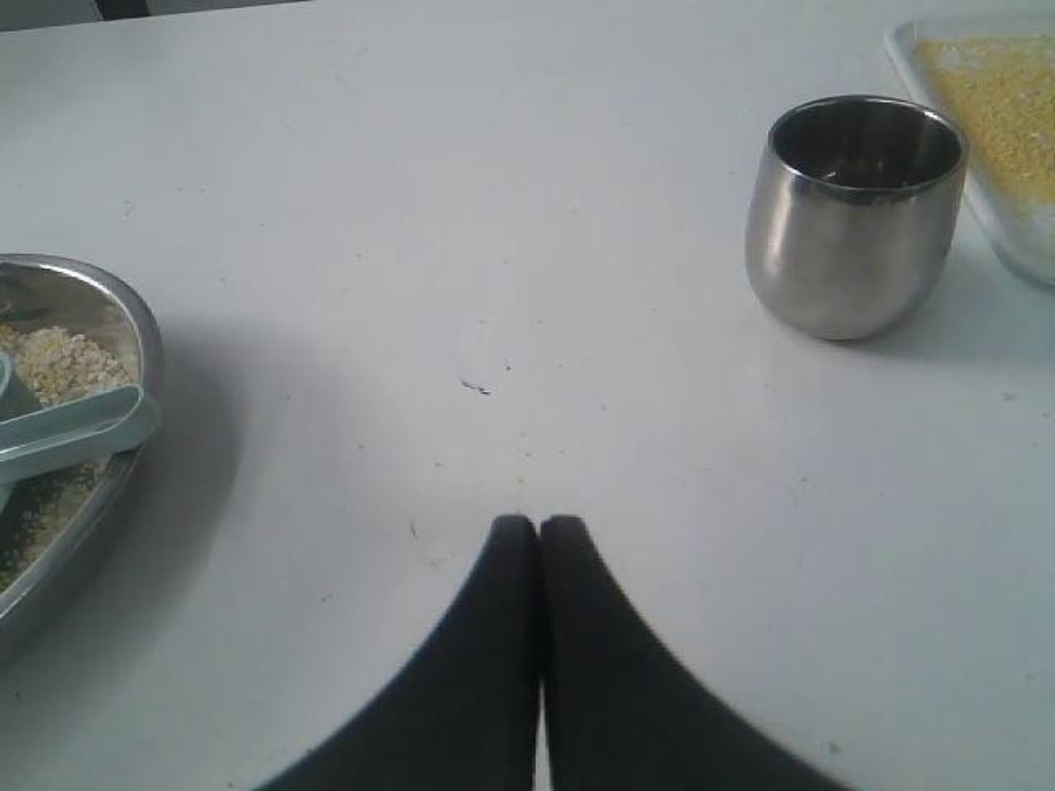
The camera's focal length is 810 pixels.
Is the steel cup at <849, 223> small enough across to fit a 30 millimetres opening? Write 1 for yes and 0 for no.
0
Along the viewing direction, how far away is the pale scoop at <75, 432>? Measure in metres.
~0.267 metres
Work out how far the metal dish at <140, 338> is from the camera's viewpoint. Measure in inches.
~11.8 inches
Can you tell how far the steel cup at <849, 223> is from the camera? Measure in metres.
~0.281 metres
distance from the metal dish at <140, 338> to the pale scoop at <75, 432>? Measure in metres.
~0.046 metres
